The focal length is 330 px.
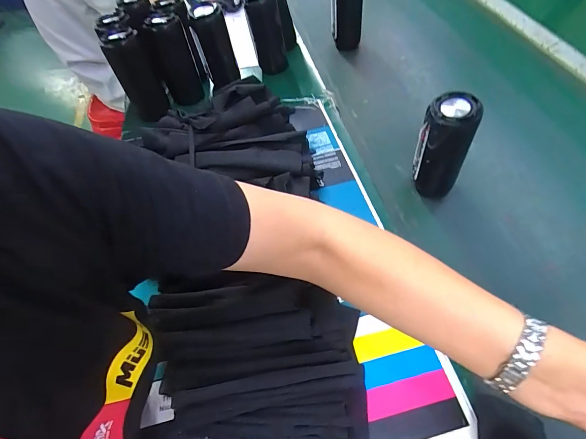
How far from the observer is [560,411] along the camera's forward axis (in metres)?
0.223

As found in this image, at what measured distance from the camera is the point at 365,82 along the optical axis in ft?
2.180

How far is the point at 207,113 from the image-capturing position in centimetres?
45.3

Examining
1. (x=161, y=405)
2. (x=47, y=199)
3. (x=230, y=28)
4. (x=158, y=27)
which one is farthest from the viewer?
(x=230, y=28)

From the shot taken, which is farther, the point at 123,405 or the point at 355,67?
the point at 355,67

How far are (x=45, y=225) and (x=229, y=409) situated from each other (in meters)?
0.238

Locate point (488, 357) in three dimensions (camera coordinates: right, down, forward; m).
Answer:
(0.144, 0.101, 0.240)

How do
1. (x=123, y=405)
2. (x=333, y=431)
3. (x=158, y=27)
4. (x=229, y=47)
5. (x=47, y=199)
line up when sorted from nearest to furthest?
(x=47, y=199) → (x=123, y=405) → (x=333, y=431) → (x=158, y=27) → (x=229, y=47)

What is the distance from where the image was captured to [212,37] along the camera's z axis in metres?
0.554

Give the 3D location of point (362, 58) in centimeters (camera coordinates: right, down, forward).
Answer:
(15.0, -34.8, 70.3)

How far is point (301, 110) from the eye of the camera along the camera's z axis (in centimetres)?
60.4

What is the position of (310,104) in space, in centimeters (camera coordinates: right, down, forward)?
(3.3, -21.5, 61.1)

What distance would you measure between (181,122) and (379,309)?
1.173 ft

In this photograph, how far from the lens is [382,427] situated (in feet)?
1.059

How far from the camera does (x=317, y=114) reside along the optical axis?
1.989ft

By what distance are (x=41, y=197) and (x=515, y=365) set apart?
30.9cm

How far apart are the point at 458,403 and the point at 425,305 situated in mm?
157

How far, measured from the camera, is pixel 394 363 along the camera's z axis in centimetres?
35.4

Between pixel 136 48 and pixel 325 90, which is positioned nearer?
pixel 136 48

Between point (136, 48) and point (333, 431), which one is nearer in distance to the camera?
point (333, 431)

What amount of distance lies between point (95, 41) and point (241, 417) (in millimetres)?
935

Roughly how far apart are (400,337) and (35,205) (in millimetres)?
353

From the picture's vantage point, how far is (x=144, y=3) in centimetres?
54.4
